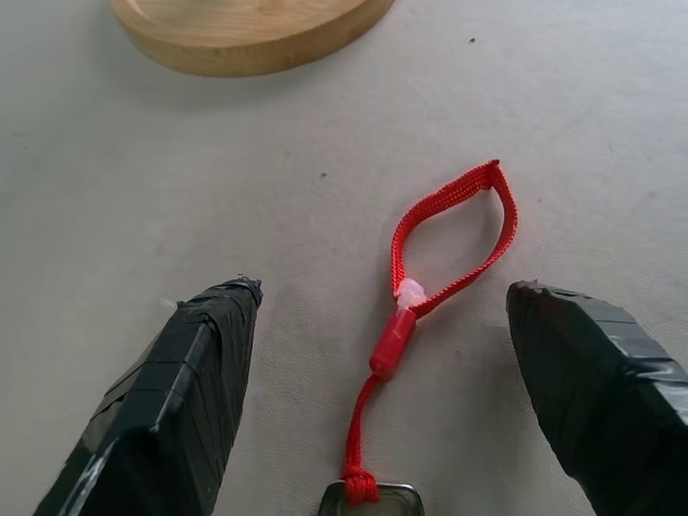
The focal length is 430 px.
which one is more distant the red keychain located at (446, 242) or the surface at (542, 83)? Measured from the camera, the farther of the red keychain located at (446, 242) and the surface at (542, 83) is the surface at (542, 83).
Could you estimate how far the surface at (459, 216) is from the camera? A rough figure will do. From the look of it, the surface at (459, 216) is 12 centimeters from the camera.
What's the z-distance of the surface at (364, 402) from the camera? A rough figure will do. The surface at (364, 402) lies at roughly 10 centimeters from the camera.
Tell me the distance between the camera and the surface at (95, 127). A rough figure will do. The surface at (95, 127) sits 16 centimeters from the camera.
